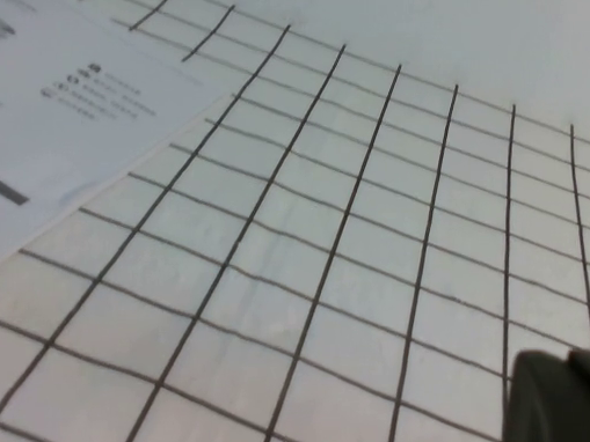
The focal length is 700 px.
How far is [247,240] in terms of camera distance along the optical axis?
368 mm

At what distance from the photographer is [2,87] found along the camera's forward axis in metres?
0.398

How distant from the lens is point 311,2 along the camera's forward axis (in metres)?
0.542

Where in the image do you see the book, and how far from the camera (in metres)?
[20, 142], 0.371 metres

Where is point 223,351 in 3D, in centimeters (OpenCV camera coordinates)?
(-3.2, 5.8, 31.4)

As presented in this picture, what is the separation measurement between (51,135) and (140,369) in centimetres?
15.4

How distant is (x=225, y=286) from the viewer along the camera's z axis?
1.119ft

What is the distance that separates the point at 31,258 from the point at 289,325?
0.123 metres

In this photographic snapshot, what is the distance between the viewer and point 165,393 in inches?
11.45

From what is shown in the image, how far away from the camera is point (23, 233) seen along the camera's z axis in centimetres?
33.0

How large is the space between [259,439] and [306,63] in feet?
1.010

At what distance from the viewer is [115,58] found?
1.482ft

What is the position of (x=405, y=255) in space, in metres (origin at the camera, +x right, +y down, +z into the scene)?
(0.061, 0.019, 0.393)

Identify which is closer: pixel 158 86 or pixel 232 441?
pixel 232 441

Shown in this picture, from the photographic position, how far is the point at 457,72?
54.8 centimetres

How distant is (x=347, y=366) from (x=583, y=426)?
0.238 m

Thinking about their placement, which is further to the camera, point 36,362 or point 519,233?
point 519,233
